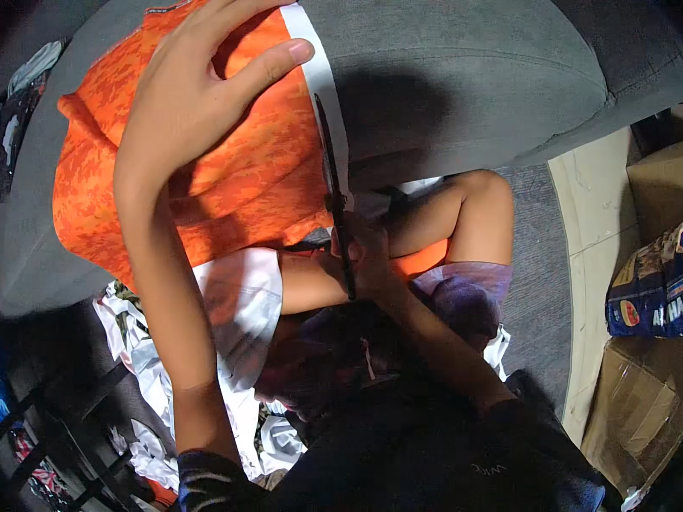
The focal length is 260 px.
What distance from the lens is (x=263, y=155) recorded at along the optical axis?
17.2 centimetres

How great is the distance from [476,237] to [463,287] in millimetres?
87

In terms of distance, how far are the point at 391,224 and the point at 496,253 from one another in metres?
0.194

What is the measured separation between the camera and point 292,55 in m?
0.109

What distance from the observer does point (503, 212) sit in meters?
0.380

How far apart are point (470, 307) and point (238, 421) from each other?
0.543 metres

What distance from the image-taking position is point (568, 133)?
22.9cm

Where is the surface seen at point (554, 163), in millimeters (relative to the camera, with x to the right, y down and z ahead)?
(578, -257, 503)

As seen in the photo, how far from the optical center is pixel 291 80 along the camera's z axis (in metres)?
0.124

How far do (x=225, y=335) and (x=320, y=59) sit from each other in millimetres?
372

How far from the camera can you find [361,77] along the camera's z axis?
13.3 cm

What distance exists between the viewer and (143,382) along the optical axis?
16.73 inches

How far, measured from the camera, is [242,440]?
0.473m

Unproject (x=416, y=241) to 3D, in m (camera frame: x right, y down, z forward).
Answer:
(0.134, -0.026, 0.454)

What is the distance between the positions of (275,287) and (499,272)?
1.201 feet

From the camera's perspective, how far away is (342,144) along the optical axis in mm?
171

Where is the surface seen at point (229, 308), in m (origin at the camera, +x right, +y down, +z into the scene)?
(-0.169, 0.078, 0.364)

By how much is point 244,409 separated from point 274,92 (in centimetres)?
59.0
